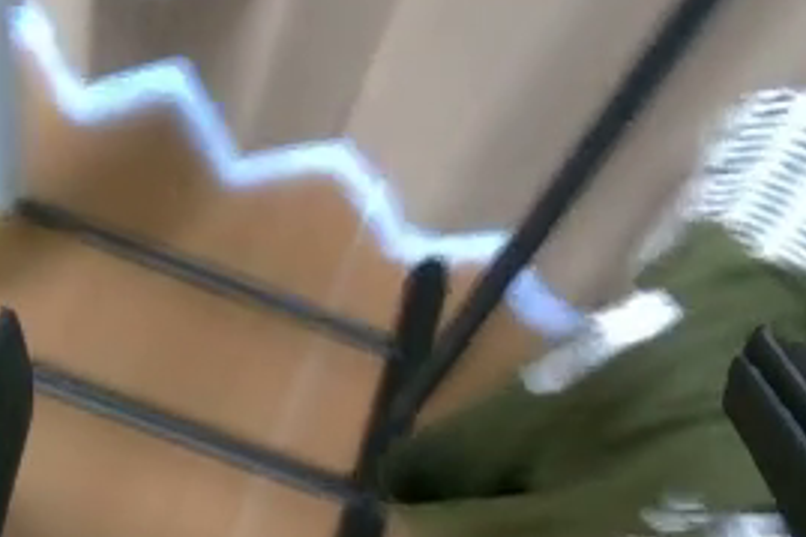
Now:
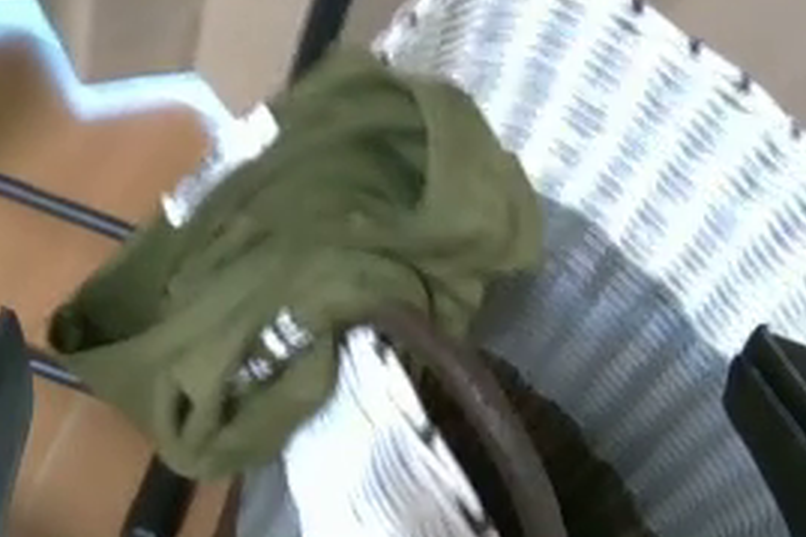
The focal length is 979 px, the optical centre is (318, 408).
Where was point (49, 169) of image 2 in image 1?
[209, 245]
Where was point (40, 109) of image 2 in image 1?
[194, 180]
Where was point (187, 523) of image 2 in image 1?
out of view
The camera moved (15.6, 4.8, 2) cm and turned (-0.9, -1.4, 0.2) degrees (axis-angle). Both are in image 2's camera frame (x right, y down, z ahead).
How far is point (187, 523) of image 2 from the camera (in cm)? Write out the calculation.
Match in image 1: out of view, so can't triangulate
Estimated depth ~ 74.3 cm
